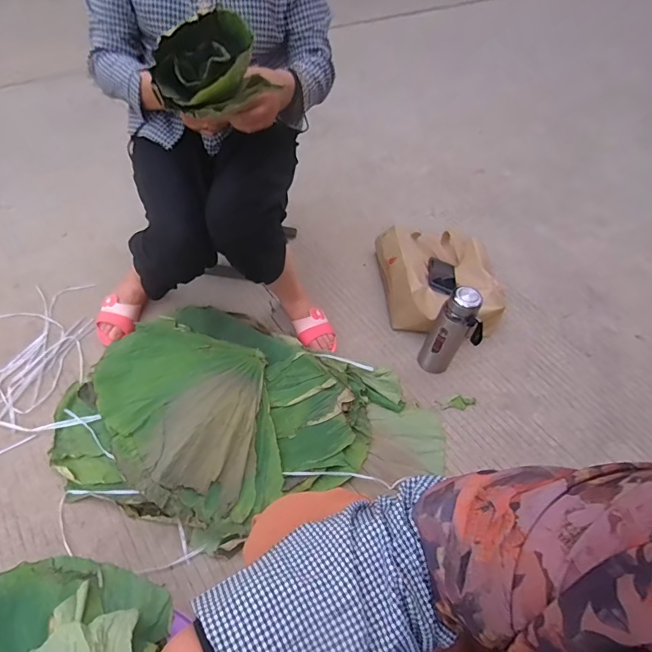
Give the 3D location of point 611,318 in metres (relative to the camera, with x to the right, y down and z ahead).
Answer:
(0.862, -0.015, 1.395)

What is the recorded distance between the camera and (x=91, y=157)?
174.3 cm

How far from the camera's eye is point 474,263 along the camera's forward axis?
1357 millimetres

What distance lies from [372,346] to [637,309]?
0.86m

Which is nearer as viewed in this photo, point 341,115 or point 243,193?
point 243,193

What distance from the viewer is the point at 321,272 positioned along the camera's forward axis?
1389mm

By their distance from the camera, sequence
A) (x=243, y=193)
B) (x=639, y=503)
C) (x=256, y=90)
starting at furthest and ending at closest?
(x=243, y=193) > (x=256, y=90) > (x=639, y=503)

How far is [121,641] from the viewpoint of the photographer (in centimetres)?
41.8

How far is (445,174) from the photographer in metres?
1.80

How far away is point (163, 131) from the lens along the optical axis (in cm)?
91.8

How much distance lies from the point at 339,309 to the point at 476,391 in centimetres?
43.6

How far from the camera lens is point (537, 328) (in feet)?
4.30

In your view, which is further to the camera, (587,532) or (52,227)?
(52,227)

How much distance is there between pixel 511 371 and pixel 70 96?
2.34 meters

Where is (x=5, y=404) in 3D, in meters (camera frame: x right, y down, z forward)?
(-0.766, 0.188, 0.940)

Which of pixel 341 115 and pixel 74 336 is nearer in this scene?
pixel 74 336

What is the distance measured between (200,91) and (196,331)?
0.59m

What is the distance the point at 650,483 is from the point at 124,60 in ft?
3.46

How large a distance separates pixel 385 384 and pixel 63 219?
1.24 m

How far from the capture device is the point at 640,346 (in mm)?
1304

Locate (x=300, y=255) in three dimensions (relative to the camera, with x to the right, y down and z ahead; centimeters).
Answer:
(-8.8, -22.7, 143.4)

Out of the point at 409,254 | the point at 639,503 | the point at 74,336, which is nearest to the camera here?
the point at 639,503

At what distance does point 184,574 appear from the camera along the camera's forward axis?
75.1 centimetres
